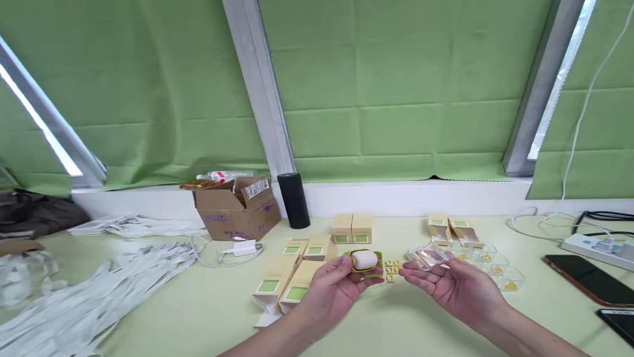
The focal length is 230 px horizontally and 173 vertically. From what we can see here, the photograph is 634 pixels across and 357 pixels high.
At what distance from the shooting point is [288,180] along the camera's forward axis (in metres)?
0.669

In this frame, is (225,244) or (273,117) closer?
(225,244)

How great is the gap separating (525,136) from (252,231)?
873mm

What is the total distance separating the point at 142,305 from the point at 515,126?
1064 millimetres

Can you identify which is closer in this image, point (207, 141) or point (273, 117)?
point (273, 117)

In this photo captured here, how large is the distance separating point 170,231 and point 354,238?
605 millimetres

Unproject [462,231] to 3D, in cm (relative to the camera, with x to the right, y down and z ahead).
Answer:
(38.0, 17.9, 52.7)

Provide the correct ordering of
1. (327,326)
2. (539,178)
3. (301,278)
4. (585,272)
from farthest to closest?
(585,272), (539,178), (301,278), (327,326)

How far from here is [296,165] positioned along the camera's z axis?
0.831 metres

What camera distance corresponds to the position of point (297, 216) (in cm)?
69.8

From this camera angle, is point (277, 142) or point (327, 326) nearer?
point (327, 326)

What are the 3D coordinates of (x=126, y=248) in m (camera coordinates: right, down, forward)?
(-0.549, 0.275, 0.712)

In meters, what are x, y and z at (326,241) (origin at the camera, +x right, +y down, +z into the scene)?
(0.021, 0.200, 0.522)

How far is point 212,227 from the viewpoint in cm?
67.4

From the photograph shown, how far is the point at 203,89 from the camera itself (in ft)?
2.528

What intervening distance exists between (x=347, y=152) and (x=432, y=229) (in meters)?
0.421

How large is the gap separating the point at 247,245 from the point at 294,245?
0.470 ft

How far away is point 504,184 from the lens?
640mm

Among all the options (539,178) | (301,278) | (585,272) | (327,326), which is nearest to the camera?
(327,326)

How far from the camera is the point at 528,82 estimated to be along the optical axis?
0.585 m

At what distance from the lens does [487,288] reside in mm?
228

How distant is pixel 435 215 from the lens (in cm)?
59.6

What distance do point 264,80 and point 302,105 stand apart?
12.1cm
